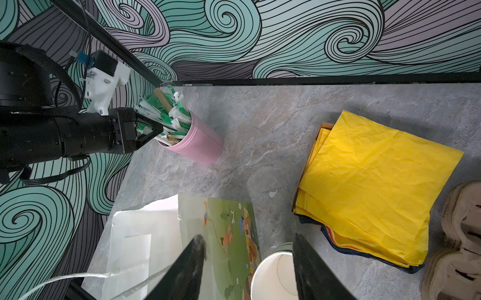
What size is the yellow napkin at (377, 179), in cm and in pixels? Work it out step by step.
Actual span ≈ 24.4 cm
Edges: (351, 254), (395, 129)
Span in pixels = √((395 − 351)² + (254 − 129)²) = 133 px
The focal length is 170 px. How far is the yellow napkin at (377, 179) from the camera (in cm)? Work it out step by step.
Distance from the camera = focal length × actual span / span in pixels = 170 × 24.4 / 133 = 31.2 cm
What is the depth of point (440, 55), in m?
0.368
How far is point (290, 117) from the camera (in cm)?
48.4
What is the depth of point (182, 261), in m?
0.073
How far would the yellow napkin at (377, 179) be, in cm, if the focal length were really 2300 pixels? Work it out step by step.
Distance from the camera = focal length × actual span / span in pixels = 2300 × 24.4 / 133 = 422.0 cm
